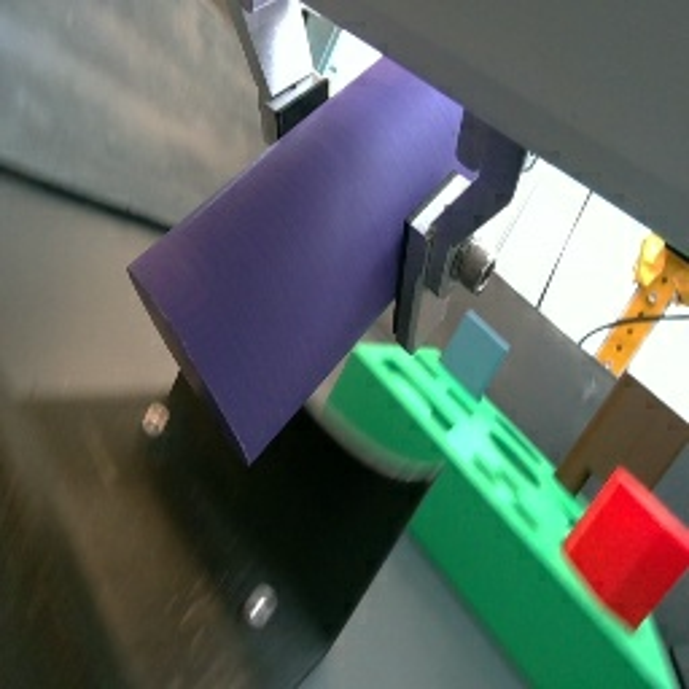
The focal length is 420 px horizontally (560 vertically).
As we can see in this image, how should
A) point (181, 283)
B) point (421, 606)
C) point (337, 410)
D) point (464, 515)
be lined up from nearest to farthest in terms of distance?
point (181, 283)
point (421, 606)
point (464, 515)
point (337, 410)

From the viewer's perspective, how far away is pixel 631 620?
240 mm

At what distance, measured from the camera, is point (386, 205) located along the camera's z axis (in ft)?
0.373

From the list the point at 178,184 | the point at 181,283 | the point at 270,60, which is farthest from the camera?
the point at 178,184

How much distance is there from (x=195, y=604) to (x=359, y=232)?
4.23 inches

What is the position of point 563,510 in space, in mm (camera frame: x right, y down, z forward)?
(184, 101, 337)

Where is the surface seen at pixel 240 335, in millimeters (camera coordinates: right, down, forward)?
(-22, -2, 98)

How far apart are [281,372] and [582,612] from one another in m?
0.219

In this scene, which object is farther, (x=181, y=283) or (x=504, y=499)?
(x=504, y=499)

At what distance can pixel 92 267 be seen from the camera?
0.259 m

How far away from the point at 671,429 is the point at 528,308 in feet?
0.671

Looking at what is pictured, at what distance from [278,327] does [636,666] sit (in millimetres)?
242

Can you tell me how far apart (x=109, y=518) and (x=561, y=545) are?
263 millimetres

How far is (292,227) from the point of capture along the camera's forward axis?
10.5 cm

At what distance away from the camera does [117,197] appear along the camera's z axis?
327 mm

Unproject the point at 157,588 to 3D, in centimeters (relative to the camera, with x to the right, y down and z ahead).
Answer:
(-5.9, 6.0, 13.7)

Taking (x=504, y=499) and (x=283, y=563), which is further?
(x=504, y=499)

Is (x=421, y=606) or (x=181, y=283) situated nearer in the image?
(x=181, y=283)

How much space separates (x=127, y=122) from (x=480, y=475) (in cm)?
33.9

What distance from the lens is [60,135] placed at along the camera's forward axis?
295mm

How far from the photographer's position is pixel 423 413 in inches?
11.14

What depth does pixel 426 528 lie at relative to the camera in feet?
0.881

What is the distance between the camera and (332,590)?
0.537 ft
